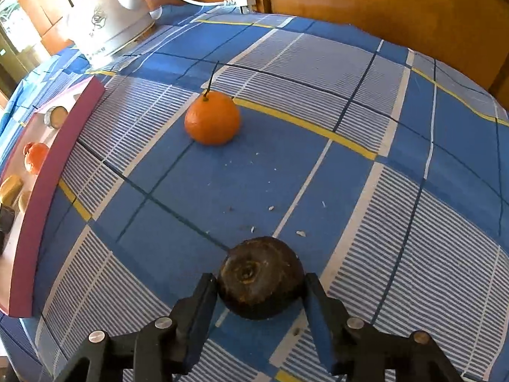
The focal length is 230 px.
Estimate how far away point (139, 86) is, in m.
0.217
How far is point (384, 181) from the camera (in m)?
0.144
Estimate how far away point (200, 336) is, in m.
0.084
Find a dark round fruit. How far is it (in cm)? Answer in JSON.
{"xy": [260, 279], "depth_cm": 10.7}
